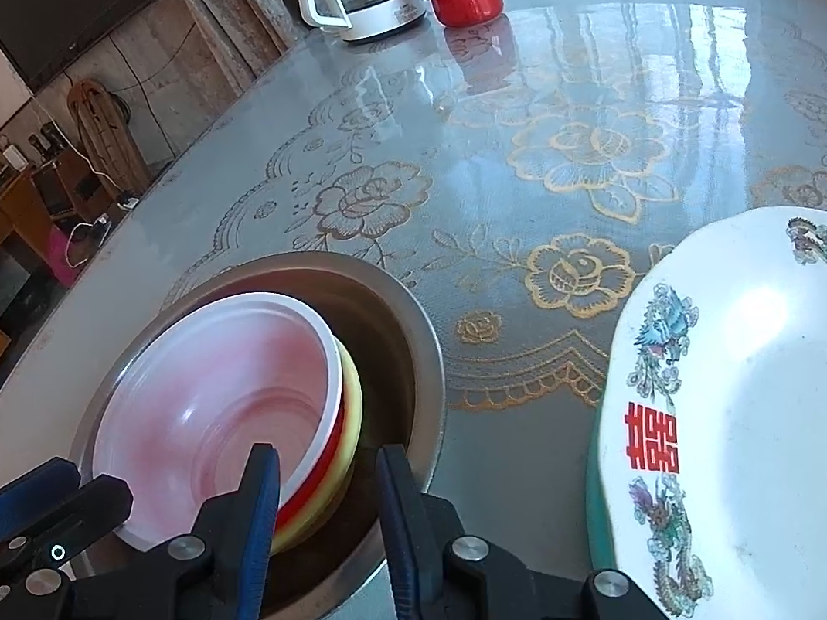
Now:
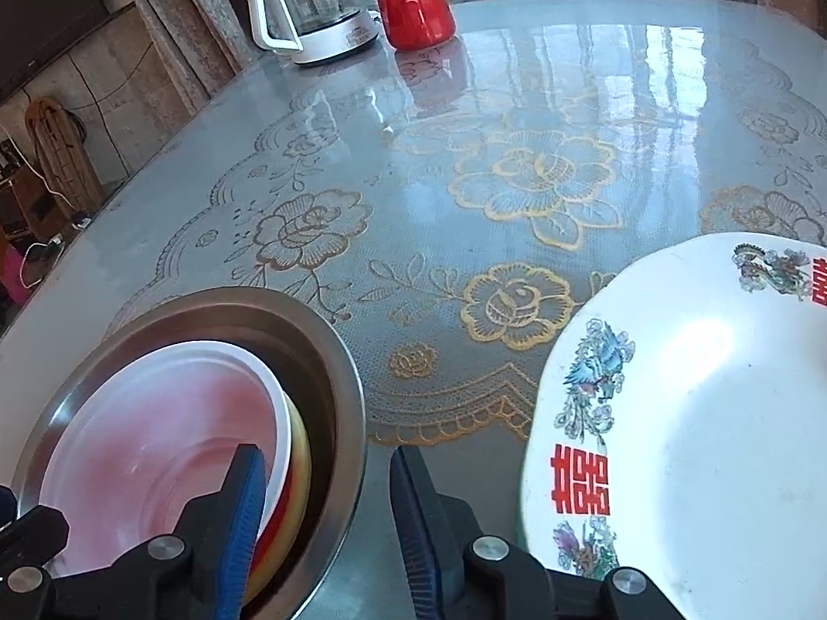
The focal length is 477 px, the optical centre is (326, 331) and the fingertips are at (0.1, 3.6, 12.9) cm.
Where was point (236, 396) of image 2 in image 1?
[293, 347]
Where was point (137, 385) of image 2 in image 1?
[192, 336]
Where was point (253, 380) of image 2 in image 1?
[309, 332]
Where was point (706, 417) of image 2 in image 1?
[764, 386]
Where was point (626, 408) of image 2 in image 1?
[692, 371]
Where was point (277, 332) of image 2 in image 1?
[346, 292]
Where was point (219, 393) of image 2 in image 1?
[276, 343]
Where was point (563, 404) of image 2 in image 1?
[635, 364]
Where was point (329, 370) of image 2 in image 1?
[405, 330]
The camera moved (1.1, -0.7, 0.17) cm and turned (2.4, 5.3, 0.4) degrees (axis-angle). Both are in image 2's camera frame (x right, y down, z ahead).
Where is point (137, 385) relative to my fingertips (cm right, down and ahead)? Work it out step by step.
Match in image 1: (192, 336)
Lens distortion: too large to triangulate
Depth by eye: about 19.7 cm
Right of the camera: about -8.3 cm
Down from the camera: about 2.3 cm
Offset = (right, down, depth) - fingertips = (-8.3, 2.3, 19.7) - (0.1, 3.6, 12.9) = (-8.4, -1.3, 6.8) cm
Would the fingertips close on that exact spot? no
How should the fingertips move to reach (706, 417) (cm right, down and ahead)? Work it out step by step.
Match in image 1: (764, 386)
Lens distortion: too large to triangulate
Depth by eye: about 12.5 cm
Right of the camera: about 13.3 cm
Down from the camera: about 3.0 cm
Offset = (right, down, depth) - fingertips = (13.3, 3.0, 12.5) - (0.1, 3.6, 12.9) = (13.2, -0.6, -0.4) cm
Would the fingertips close on that exact spot? no
